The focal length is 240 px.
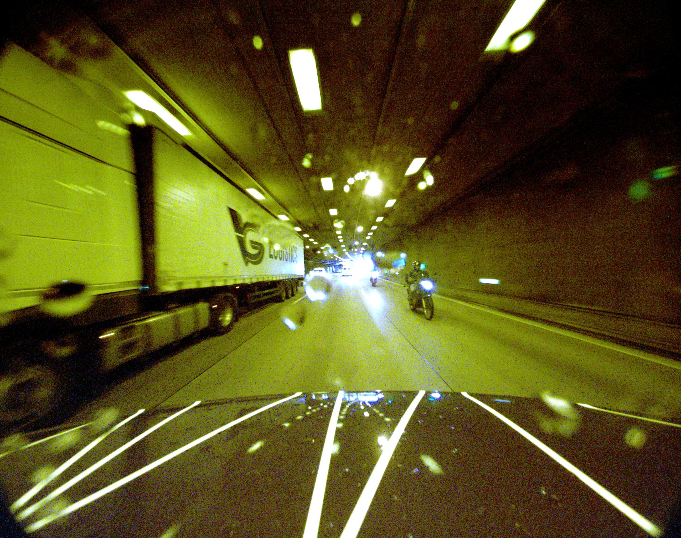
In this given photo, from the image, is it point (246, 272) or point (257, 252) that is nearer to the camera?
point (246, 272)

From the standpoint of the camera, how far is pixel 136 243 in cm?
338

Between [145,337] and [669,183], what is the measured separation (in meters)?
9.55

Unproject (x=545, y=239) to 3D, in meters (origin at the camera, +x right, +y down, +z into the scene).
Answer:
(6.28, -0.99, 7.39)

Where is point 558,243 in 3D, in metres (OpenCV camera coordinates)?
(6.26, -0.80, 6.91)

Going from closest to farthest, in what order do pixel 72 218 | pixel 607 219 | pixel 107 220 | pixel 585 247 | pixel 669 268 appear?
pixel 72 218, pixel 107 220, pixel 669 268, pixel 607 219, pixel 585 247

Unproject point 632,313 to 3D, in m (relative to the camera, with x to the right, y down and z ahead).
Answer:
(6.38, 0.92, 5.26)

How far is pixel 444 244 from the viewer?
14.9 m

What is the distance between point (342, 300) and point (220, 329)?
7.17 m

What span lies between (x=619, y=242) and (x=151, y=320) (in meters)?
9.68

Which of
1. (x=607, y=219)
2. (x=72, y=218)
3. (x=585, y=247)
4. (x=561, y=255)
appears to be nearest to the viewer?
(x=72, y=218)

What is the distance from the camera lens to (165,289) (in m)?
3.83

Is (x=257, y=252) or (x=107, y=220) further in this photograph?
(x=257, y=252)

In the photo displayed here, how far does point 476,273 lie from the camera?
11.5m

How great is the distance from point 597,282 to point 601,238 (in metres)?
1.09

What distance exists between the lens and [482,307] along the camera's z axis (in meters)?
9.19

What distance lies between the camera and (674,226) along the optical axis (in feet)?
14.8

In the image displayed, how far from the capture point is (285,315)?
28.9 feet

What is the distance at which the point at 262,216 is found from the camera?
8769mm

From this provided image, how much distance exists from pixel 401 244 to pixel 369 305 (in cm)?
1843

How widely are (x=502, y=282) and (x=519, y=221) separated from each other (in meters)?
2.49

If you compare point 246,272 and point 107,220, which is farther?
point 246,272

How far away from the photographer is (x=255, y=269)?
7.89 metres
